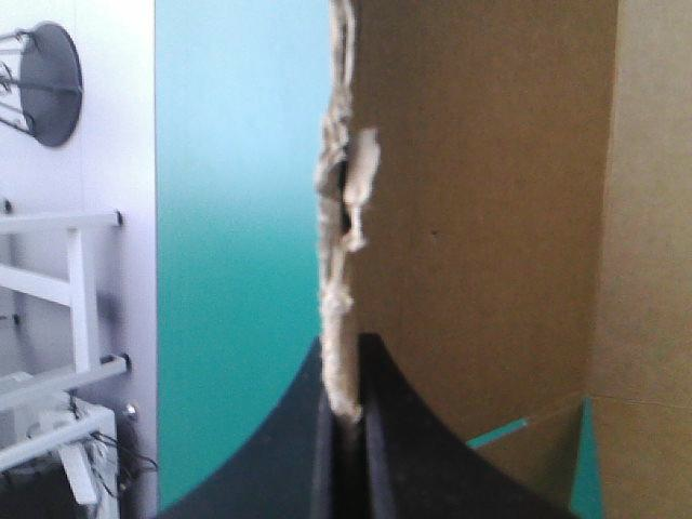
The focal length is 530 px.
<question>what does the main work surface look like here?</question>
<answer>It's a smooth, flat teal-green surface.</answer>
<question>how far away is the spot at <245, 357> from the teal-green cover at pixel <233, 217>
A rough figure will do.</question>
<answer>As the crow flies, the teal-green cover at pixel <233, 217> to the spot at <245, 357> is 134 millimetres.</answer>
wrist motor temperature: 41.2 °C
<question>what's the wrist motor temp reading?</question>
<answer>41.2 °C</answer>
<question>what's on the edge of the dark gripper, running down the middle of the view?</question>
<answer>a ragged tan strip</answer>
<question>How far is the spot at <249, 274> to the spot at <216, 343>? A rough figure will do.</question>
<answer>Going straight from the spot at <249, 274> to the spot at <216, 343> covers 92 millimetres.</answer>
<question>Distance from camera to the teal-green cover at pixel <233, 217>: does it exceed 400 millimetres?</question>
<answer>yep</answer>
<question>From the camera, how far is the spot at <249, 274>? A rough figure will do.</question>
<answer>From the viewpoint of this photo, the spot at <249, 274> is 500 millimetres away.</answer>
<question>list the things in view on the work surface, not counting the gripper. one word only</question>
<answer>Box</answer>
